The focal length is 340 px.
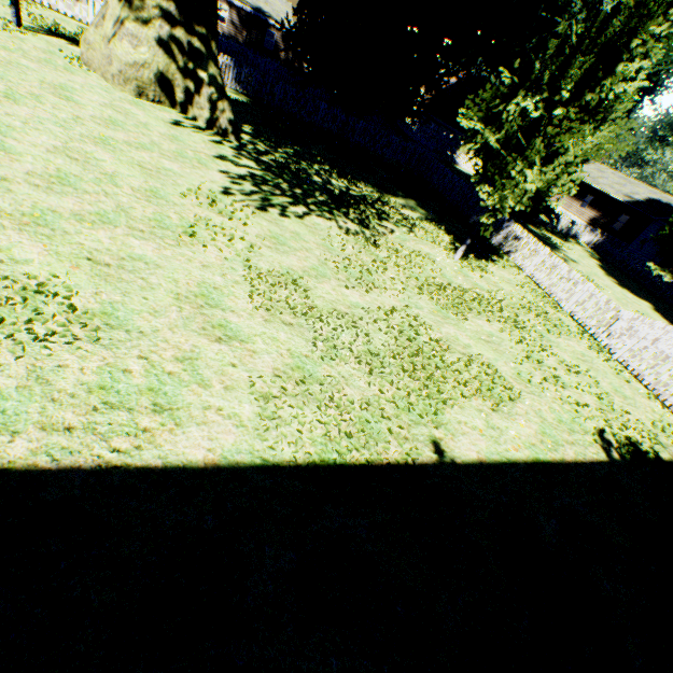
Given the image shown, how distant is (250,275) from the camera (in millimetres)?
6406

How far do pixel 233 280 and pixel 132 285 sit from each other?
1588 mm

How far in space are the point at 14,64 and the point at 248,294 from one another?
10.1 metres

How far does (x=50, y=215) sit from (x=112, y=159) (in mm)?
2927

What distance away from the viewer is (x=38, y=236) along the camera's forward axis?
502 centimetres

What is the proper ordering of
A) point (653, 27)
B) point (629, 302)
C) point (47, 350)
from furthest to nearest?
1. point (629, 302)
2. point (653, 27)
3. point (47, 350)

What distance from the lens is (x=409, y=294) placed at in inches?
342

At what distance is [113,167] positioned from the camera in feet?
24.1

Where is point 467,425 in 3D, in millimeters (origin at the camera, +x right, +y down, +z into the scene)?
(2218, 1511, 5782)

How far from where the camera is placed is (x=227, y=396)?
4306 millimetres

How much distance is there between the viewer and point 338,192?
13.4 metres

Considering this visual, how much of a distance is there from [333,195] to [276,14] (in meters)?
41.2

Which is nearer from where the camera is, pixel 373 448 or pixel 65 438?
pixel 65 438

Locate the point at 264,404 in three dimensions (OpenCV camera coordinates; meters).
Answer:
(-0.93, 0.88, 4.45)

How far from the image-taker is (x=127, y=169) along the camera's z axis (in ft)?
24.7

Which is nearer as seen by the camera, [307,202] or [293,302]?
[293,302]

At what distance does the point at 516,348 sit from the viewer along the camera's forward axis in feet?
29.2

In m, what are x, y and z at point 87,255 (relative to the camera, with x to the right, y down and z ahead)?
(-3.67, -1.19, 5.13)

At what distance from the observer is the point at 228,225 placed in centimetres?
753

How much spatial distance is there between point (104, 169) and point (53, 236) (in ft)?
9.37

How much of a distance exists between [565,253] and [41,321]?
28344mm

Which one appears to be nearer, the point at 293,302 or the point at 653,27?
the point at 293,302

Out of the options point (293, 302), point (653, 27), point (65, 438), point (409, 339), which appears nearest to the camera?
point (65, 438)
